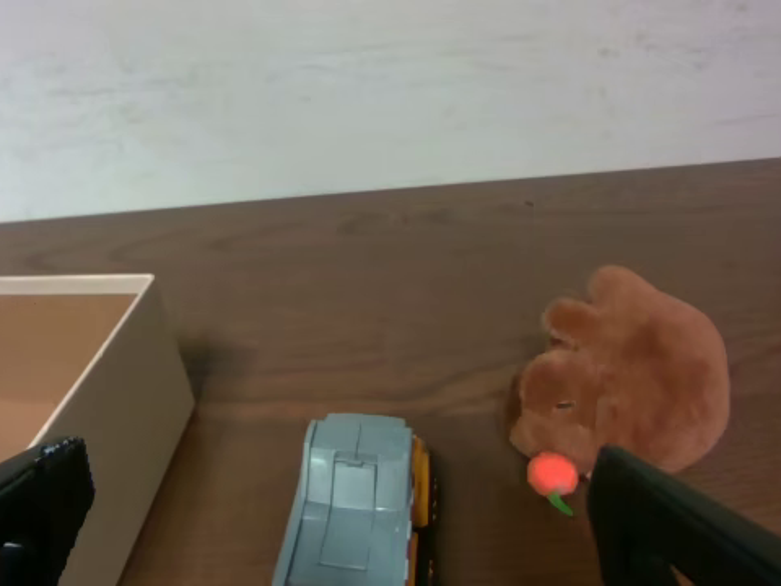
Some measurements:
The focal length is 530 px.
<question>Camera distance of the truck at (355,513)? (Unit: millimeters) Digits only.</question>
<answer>202</answer>
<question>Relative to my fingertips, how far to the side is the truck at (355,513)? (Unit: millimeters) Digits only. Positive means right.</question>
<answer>9</answer>
